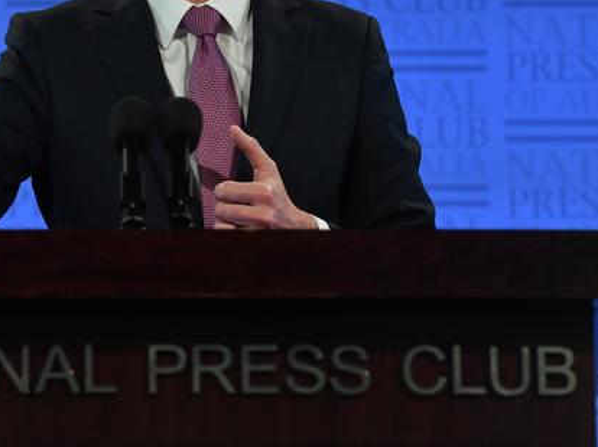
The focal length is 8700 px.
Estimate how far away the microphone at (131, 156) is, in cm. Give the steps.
Edge pixels: (132, 97), (132, 229)
Actual size across the line of sight: about 11.8 cm
Size in pixels = 229 - 97 = 132 px
Distance = focal length * actual size / size in pixels = 8700 * 11.8 / 132 = 777.7 cm
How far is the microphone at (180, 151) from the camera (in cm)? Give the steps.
Edge pixels: (179, 97), (179, 228)
Actual size across the line of sight: about 11.8 cm
Size in pixels = 228 - 97 = 131 px
Distance = focal length * actual size / size in pixels = 8700 * 11.8 / 131 = 783.7 cm
